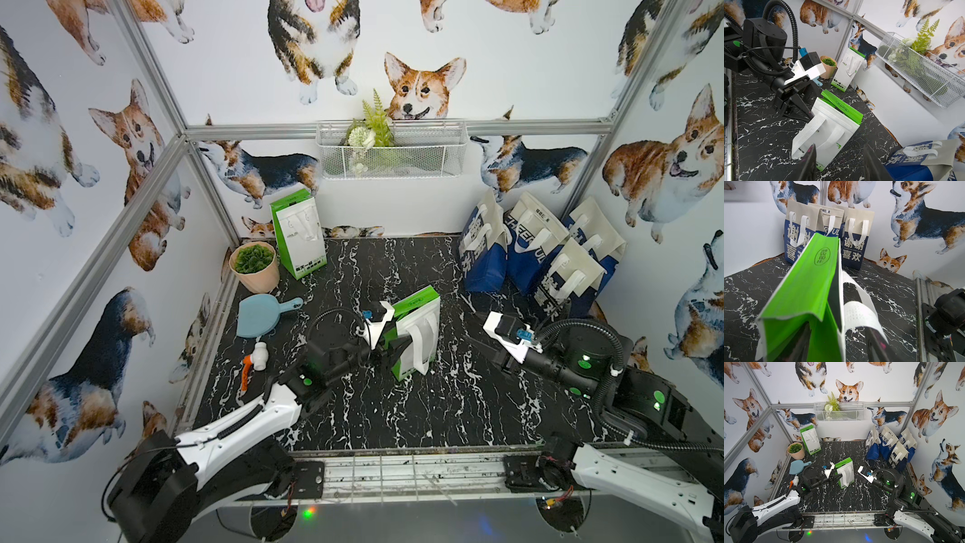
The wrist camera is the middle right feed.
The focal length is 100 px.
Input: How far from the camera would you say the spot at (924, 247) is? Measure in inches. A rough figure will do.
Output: 22 inches.
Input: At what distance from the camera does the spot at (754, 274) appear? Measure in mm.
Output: 412 millimeters.
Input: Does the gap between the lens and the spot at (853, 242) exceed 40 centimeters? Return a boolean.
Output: True
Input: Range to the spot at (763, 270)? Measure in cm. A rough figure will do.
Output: 44 centimeters.
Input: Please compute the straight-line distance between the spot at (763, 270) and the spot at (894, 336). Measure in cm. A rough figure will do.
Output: 57 centimeters.
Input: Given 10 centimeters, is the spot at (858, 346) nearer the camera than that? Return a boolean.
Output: False
